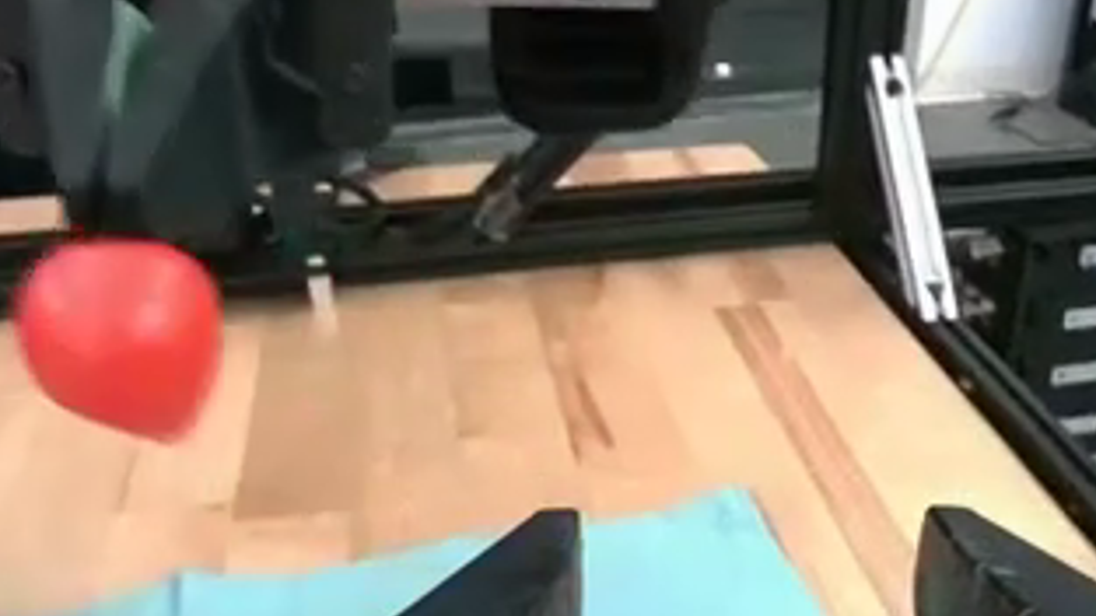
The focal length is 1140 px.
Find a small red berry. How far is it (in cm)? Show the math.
Position in the image: (120, 330)
Endpoints: (88, 417), (146, 241)
Apparent size = sqrt((146 - 88)^2 + (417 - 241)^2) = 185 px
True size ≈ 2.4 cm
Distance = focal length * true size / apparent size = 1140 * 2.4 / 185 = 14.8 cm
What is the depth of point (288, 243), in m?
0.615
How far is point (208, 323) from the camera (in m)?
0.150
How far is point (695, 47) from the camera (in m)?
0.232
